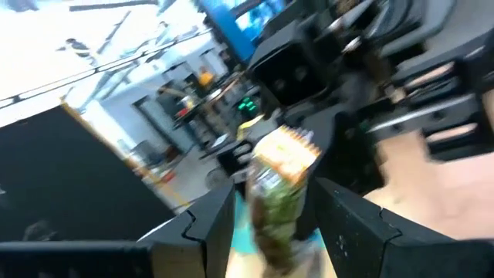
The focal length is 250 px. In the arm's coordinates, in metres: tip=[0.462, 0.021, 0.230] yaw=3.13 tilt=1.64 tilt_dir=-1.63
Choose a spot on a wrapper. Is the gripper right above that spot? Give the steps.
Wrapper: at (285, 153)
Going straight down, the gripper lands at: (272, 185)
Error right in the image ≈ 0.013 m
Error up in the image ≈ -0.005 m (as if seen from straight overhead; perspective puts the point's pixel above the landing spot)
Image right, in the arm's axes = (cos(yaw), sin(yaw)) = (cos(3.13), sin(3.13)) = (-1.000, 0.012)
Image up, in the arm's axes = (-sin(yaw), cos(yaw)) = (-0.012, -1.000)
Move = error right · image right + error up · image up = 0.013 · (-1.000, 0.012) + (-0.005) · (-0.012, -1.000) = (-0.013, 0.005) m
Target = tip + move = (0.462, 0.021) + (-0.013, 0.005) = (0.449, 0.026) m
Length of the move = √((-0.013)² + 0.005²) = 0.014 m
Lined up (within 0.02 m)? 0.014 < 0.02, so yes
